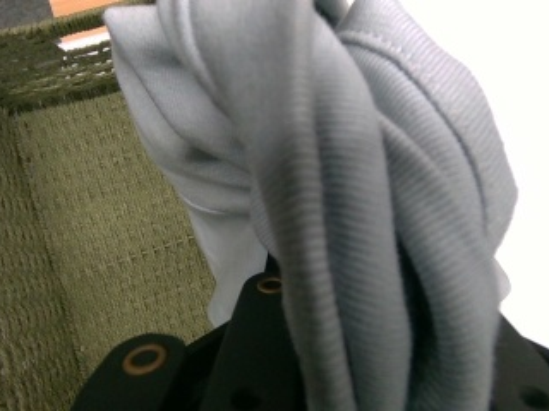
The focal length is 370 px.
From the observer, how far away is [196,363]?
74mm

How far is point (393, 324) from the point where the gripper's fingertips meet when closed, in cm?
5.8

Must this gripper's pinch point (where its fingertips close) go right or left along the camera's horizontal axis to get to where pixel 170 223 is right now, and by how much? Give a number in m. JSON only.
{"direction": "left", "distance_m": 0.124}

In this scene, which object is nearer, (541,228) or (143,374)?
(143,374)

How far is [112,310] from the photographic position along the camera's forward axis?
385mm

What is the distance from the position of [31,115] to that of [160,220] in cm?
17.0

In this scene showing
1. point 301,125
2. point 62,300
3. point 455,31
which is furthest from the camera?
point 455,31

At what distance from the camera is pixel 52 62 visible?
0.35 m

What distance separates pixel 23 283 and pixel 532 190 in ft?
1.74

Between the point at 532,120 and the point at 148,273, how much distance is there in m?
0.47

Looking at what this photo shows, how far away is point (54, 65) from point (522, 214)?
1.676ft

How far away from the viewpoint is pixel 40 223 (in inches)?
15.32

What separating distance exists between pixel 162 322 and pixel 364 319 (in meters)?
0.37

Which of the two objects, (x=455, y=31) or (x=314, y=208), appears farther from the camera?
(x=455, y=31)

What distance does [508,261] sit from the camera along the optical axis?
0.41 metres

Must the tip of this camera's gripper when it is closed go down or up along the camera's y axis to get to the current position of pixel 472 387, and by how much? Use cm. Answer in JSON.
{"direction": "down", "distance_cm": 2.1}

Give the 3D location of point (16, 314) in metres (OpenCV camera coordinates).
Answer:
(-0.209, 0.089, 0.316)

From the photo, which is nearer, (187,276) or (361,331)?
(361,331)

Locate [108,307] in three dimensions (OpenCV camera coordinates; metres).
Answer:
(-0.166, 0.103, 0.386)

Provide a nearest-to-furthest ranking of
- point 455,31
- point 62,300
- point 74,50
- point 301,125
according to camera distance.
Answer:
point 301,125
point 74,50
point 62,300
point 455,31

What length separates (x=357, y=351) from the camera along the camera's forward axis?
0.06m

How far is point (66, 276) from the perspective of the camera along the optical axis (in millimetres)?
387

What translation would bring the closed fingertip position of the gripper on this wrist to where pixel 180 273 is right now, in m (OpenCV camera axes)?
(-0.113, 0.062, 0.276)

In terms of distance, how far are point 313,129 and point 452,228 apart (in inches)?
1.02

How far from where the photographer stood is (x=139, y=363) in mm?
67

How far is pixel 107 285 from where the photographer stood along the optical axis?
38.7 cm

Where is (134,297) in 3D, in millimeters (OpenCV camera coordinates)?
(-141, 93, 387)
